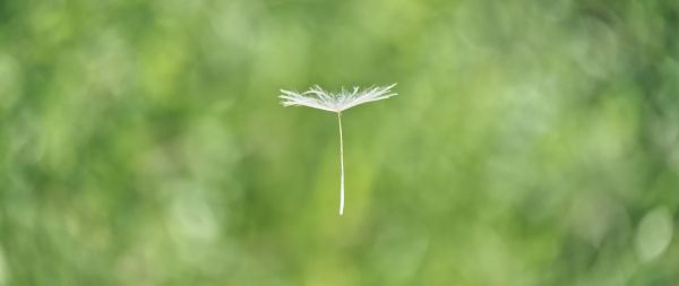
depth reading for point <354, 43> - 17 cm
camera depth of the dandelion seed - 16 cm
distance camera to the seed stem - 17 cm
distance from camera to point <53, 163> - 17 cm
